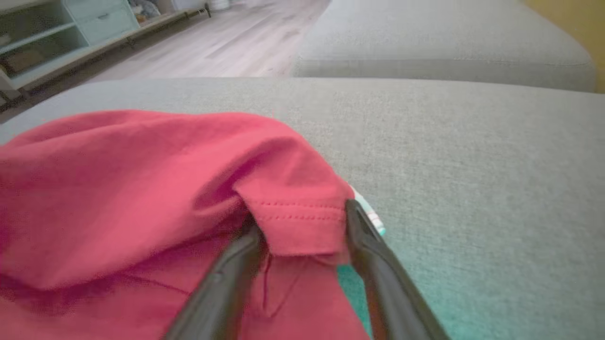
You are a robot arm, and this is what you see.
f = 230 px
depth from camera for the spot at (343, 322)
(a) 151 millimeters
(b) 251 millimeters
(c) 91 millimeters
c
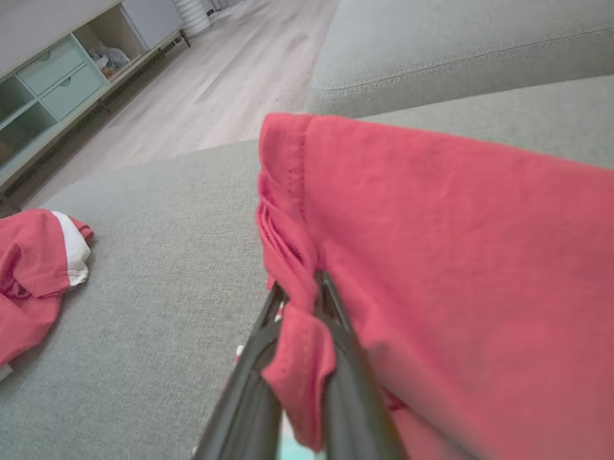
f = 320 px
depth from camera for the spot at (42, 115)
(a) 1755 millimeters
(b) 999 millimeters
a
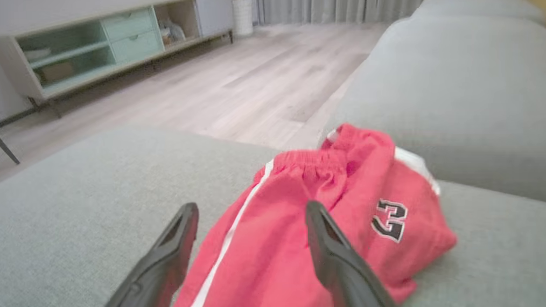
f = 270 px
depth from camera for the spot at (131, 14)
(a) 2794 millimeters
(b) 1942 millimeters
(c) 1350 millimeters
b
